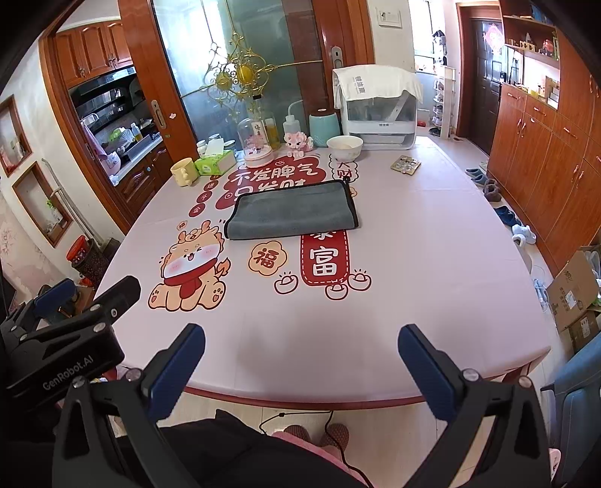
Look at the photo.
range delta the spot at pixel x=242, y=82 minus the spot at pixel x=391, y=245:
247 millimetres
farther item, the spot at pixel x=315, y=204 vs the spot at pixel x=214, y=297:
the spot at pixel x=315, y=204
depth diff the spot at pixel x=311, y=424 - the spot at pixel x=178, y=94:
140 millimetres
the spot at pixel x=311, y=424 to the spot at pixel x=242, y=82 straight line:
1468 millimetres
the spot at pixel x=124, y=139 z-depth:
1275 millimetres
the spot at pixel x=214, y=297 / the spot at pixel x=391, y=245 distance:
368 millimetres
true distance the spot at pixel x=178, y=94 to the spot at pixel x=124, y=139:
1131 millimetres
